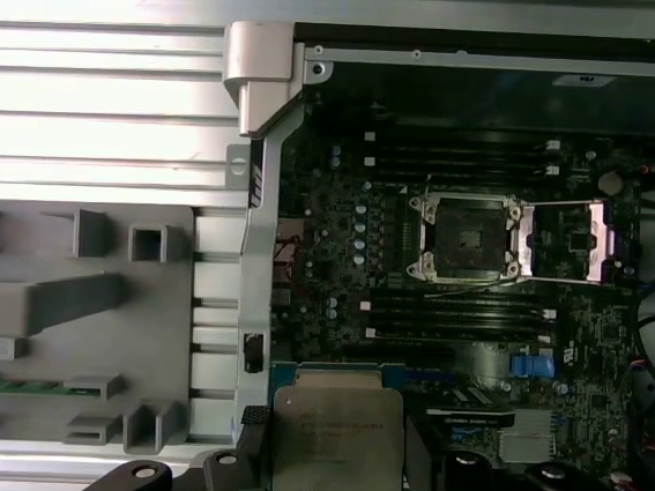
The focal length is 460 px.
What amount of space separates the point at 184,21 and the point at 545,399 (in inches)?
17.72

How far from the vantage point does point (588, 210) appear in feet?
1.128

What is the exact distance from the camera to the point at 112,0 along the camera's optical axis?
0.398m

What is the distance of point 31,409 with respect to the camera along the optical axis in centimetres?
38.4

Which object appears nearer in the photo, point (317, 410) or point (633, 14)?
point (317, 410)

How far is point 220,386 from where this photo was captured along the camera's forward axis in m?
0.397

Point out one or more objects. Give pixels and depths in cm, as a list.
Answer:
- cpu [335, 440]: 14.9 cm

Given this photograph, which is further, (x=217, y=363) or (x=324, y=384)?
(x=217, y=363)

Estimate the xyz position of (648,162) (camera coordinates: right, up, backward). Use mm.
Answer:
(279, 72, -405)

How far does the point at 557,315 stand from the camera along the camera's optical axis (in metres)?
0.385

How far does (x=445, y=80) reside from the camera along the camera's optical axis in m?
0.259

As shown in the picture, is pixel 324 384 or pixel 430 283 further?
pixel 430 283

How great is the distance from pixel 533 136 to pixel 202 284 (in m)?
0.305

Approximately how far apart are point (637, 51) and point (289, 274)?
259 millimetres

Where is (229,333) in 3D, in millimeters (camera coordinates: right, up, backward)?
(-86, -77, -398)

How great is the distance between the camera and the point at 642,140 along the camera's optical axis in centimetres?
39.0

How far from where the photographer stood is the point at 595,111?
320mm

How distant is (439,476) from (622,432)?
0.370m
